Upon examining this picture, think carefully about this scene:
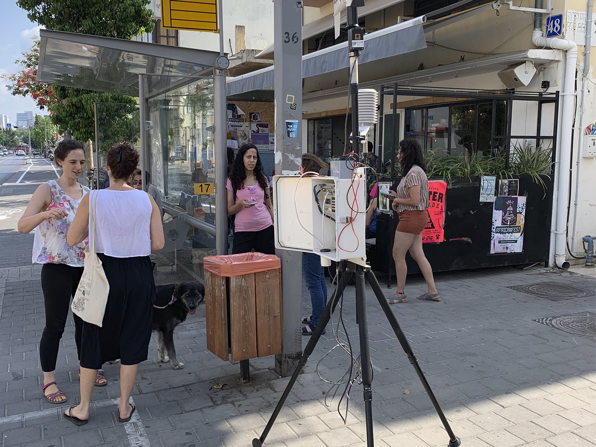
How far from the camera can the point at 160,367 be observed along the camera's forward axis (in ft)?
14.6

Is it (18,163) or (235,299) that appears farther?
(18,163)

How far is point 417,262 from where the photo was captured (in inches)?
260

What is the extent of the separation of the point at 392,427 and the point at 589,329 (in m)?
3.01

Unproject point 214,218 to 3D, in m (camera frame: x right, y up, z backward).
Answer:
(-0.97, 0.06, -6.12)

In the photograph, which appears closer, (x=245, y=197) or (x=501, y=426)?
(x=501, y=426)

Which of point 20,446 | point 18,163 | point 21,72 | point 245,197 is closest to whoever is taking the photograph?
point 20,446

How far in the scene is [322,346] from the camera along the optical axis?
493cm

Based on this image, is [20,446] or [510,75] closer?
[20,446]

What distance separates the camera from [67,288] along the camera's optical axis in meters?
3.82

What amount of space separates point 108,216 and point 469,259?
5.43 metres

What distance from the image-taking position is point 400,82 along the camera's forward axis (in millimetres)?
9703

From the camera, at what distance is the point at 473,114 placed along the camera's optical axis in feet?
29.9

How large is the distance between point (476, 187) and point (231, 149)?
3.38 metres

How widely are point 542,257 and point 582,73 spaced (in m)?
2.70

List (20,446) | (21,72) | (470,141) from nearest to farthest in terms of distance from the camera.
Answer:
(20,446)
(470,141)
(21,72)

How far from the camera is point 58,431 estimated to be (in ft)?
11.1

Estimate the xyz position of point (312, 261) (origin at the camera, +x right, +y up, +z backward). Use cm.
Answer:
(14, -36, -505)

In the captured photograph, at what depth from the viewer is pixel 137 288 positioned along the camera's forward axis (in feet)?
11.1

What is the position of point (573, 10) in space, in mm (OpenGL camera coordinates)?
(3880, 2999, -7434)

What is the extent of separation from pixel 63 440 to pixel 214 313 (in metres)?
1.25

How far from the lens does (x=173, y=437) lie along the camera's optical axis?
3.30 metres

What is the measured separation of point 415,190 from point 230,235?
8.24 ft
